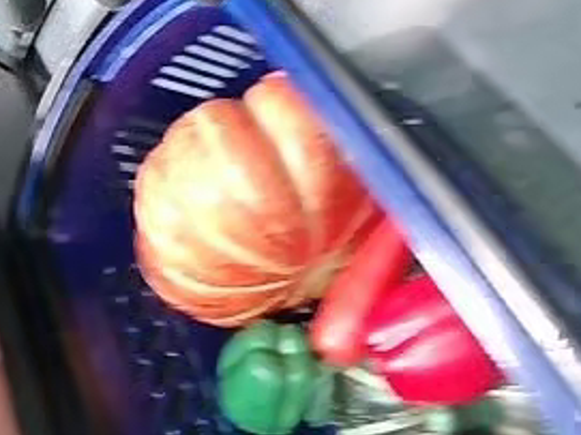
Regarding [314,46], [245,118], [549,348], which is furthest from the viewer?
[245,118]

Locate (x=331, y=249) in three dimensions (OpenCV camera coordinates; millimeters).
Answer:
(28, 23, 525)

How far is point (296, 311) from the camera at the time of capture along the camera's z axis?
569 mm

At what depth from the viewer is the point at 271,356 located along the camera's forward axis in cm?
53.8

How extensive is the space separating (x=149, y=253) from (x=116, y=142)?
11.3 centimetres

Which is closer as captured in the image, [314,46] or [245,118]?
[314,46]

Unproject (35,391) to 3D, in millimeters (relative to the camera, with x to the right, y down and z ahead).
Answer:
(-173, 119, 453)

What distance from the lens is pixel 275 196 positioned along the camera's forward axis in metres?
0.478

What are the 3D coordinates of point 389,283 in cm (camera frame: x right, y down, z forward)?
(6.8, 4.7, 52.1)

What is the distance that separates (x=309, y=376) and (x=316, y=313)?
2.09 inches

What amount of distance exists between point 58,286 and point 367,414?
0.258 m

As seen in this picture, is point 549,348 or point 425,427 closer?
point 549,348

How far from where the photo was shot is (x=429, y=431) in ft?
1.672

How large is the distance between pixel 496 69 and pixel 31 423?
555 millimetres

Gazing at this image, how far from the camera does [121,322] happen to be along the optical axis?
0.556 metres

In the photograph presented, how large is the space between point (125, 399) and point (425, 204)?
0.293 m

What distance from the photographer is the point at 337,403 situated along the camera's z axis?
559 mm

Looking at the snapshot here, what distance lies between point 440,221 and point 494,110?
44.0 centimetres

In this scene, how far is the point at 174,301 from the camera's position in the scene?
53.2 cm

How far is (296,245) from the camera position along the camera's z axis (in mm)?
504

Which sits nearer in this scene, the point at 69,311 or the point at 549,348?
the point at 549,348

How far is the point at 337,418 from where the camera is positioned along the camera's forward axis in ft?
1.859

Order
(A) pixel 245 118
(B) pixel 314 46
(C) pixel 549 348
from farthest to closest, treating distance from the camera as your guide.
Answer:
(A) pixel 245 118 > (B) pixel 314 46 > (C) pixel 549 348
